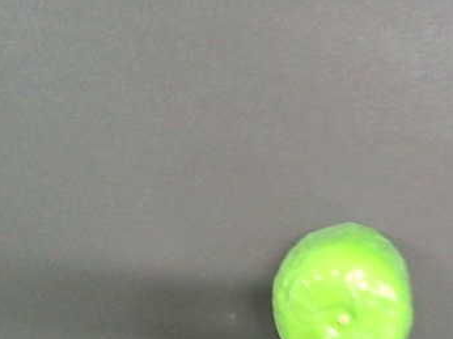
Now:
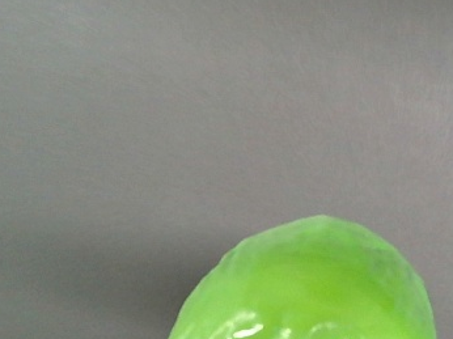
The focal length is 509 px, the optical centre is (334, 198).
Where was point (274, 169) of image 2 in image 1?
[264, 30]
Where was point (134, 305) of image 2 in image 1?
[144, 177]
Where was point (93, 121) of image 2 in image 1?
[83, 3]
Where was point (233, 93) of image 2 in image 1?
out of view
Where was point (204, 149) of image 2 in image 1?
[196, 19]
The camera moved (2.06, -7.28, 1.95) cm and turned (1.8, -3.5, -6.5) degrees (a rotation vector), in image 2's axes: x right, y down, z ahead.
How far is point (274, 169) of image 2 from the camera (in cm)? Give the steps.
Same point in image 1: (264, 30)
Lens distortion: small
With the camera's turn undone = (264, 30) rotated by (-1.8, 3.5, 6.5) degrees = (314, 43)
Disparity in y = 43 - 169 = -126 px
Pixels from centre = 43 - 198 = -155 px
Depth = (focal length * move down - pixels from centre * move ahead) / disparity = (509 * (-7.28) - (-155) * 1.95) / (-126) = (-3705.52 - (-302.25)) / (-126) = -3403.27 / (-126) = 27.0 cm
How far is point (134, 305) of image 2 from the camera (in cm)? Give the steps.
Same point in image 1: (144, 177)
Lens distortion: small
With the camera's turn undone = (144, 177) rotated by (-1.8, 3.5, 6.5) degrees = (181, 174)
Disparity in y = 174 - 305 = -131 px
Pixels from centre = 174 - 198 = -24 px
Depth = (focal length * move down - pixels from centre * move ahead) / disparity = (509 * (-7.28) - (-24) * 1.95) / (-131) = (-3705.52 - (-46.8)) / (-131) = -3658.72 / (-131) = 27.9 cm
